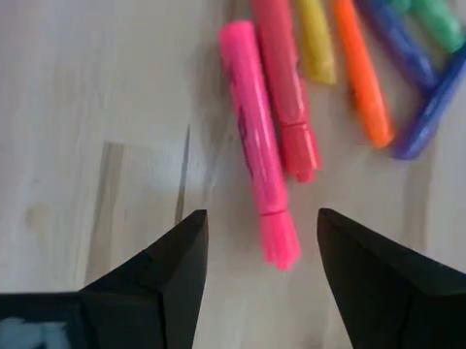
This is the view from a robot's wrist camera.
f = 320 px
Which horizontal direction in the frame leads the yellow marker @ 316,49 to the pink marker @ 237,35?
Left
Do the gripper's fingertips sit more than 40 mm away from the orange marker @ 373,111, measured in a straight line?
Yes
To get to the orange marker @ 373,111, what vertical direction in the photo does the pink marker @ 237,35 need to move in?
Down
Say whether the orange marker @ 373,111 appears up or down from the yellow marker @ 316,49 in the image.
Down
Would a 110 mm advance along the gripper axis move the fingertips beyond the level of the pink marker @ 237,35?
Yes
